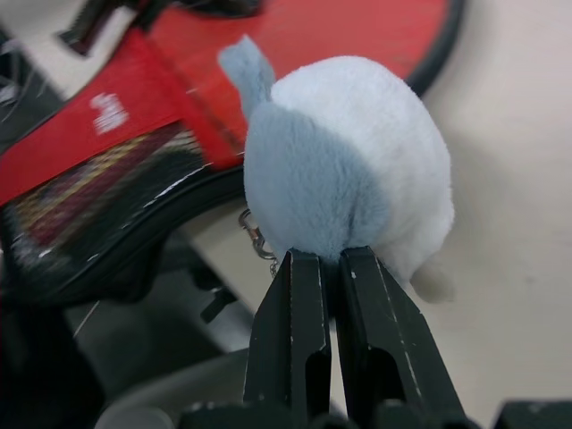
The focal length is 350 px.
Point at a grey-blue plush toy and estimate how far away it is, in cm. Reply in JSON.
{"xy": [349, 164], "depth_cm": 8.2}
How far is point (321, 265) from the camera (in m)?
0.080
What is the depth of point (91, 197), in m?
0.201
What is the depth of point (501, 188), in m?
0.171
